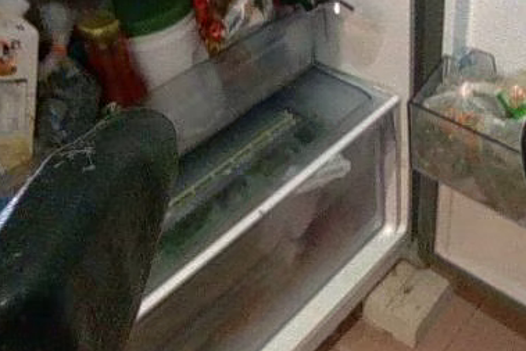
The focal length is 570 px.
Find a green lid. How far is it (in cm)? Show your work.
Location: (149, 4)
Opposite edges: (114, 4), (190, 4)
Apparent size = 190 − 114 = 76 px
Real size ≈ 7.8 cm
Depth = focal length × real size / apparent size = 570 × 7.8 / 76 = 58.5 cm
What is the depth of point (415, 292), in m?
0.882
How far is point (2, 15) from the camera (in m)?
0.461
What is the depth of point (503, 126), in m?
0.534
